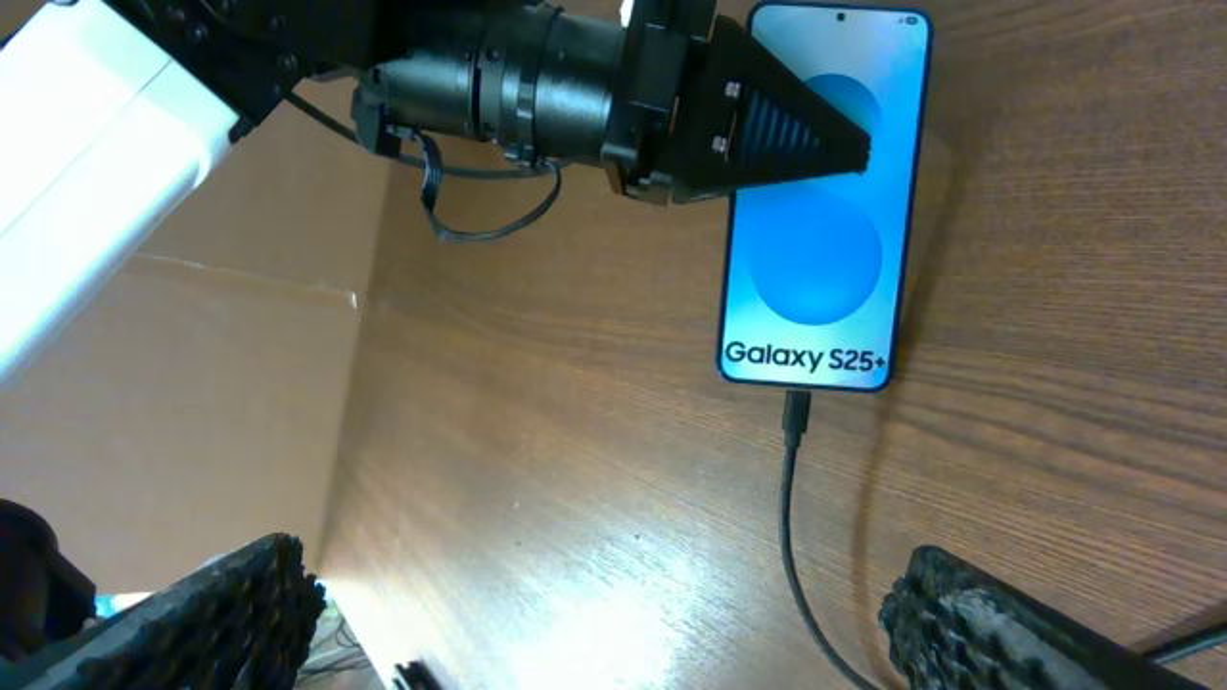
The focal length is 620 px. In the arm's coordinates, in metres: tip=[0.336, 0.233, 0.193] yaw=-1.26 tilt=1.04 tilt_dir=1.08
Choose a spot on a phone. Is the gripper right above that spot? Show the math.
Phone: at (829, 190)
Where the gripper would land: (1046, 530)
Error right in the image ≈ -0.046 m
Error up in the image ≈ 0.135 m
Image right, in the arm's axes = (cos(yaw), sin(yaw)) = (cos(-1.26), sin(-1.26)) = (0.306, -0.952)
Image up, in the arm's axes = (-sin(yaw), cos(yaw)) = (0.952, 0.306)
Move = error right * image right + error up * image up = -0.046 * (0.306, -0.952) + 0.135 * (0.952, 0.306) = (0.114, 0.085) m
New position = tip + move = (0.336, 0.233) + (0.114, 0.085) = (0.450, 0.318) m
Distance to move = sqrt(0.114^2 + 0.085^2) = 0.142 m
Lined up (within 0.02 m)? 0.142 >= 0.02, so no
